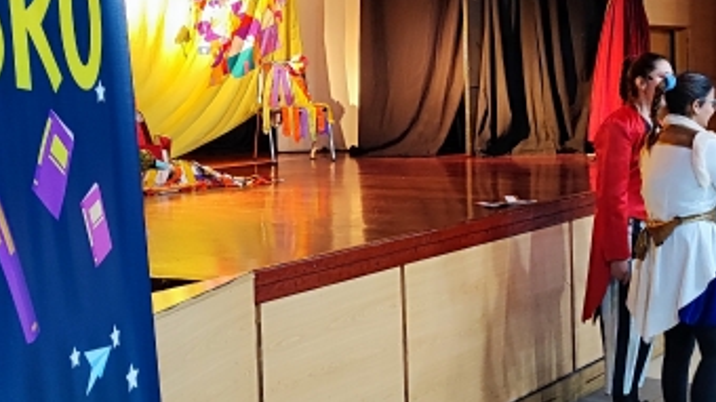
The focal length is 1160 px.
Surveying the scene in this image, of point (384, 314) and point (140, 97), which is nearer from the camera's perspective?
point (384, 314)

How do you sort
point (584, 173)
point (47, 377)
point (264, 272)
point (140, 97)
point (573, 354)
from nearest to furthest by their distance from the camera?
point (47, 377) < point (264, 272) < point (573, 354) < point (584, 173) < point (140, 97)

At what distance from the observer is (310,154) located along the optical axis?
8084mm

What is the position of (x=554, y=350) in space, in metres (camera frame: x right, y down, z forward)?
(0.74, 0.56, 4.38)

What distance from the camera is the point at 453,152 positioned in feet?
26.2

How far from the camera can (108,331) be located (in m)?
1.61

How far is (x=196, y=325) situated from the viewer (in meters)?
2.73

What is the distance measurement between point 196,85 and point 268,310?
4264mm

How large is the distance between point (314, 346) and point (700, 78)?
135cm

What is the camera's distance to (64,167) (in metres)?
1.52

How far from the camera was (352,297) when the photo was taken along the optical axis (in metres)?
3.38

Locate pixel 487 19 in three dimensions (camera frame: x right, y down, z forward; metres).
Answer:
(0.88, -1.23, 7.81)

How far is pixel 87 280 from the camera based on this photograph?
1557mm

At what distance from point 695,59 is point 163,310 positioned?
275 inches

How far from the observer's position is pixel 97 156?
1.61m

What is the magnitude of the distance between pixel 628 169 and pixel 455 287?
683 millimetres

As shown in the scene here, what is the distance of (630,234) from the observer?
158 inches

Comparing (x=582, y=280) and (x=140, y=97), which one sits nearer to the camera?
(x=582, y=280)

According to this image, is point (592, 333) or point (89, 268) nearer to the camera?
point (89, 268)

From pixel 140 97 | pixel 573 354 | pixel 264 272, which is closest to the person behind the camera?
pixel 264 272

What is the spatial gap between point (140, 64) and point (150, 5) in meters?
0.36

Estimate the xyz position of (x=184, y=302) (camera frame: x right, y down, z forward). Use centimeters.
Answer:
(-39, 23, 266)

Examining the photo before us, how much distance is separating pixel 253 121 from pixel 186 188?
6.82 feet
